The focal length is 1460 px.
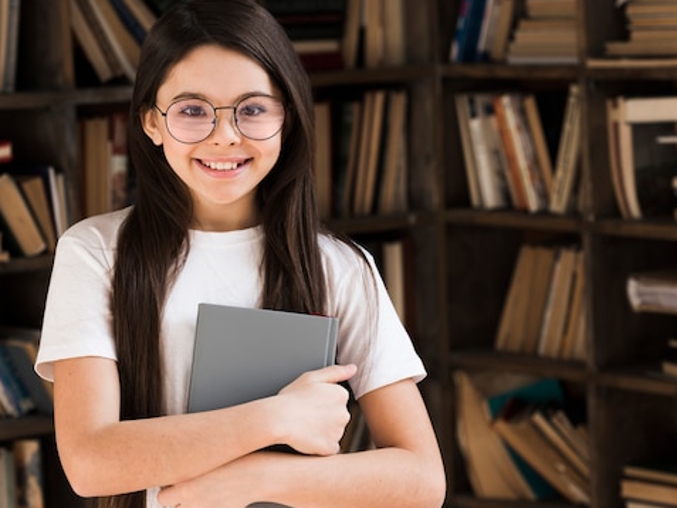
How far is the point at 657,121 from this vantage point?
10.3 feet

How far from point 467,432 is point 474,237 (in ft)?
1.59

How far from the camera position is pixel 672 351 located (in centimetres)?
341

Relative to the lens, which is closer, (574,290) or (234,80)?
(234,80)

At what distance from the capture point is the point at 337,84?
11.8 ft

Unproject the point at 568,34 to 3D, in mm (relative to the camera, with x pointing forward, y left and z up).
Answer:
(3321, -524, 499)

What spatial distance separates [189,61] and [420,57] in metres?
2.00

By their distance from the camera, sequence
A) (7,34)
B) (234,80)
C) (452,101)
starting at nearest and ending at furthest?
1. (234,80)
2. (7,34)
3. (452,101)

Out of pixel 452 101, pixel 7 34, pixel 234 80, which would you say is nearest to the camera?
pixel 234 80

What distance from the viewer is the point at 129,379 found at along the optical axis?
161 cm

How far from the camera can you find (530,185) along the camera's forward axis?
3.42 metres

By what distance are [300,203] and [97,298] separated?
26 cm

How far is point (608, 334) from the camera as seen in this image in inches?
130

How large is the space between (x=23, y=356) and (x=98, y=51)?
2.25ft

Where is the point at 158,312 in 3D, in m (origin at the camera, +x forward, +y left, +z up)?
(1.62, 0.20, -0.07)

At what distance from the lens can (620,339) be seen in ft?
10.9

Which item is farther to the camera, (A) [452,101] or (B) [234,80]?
(A) [452,101]

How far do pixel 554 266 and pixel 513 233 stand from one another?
11.8 inches

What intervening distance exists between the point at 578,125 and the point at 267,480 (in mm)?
1934

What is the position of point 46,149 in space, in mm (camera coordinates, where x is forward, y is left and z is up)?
(3081, 619, 221)

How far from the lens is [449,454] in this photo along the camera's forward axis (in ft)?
11.9

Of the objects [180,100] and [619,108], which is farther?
[619,108]

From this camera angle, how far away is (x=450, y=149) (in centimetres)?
356
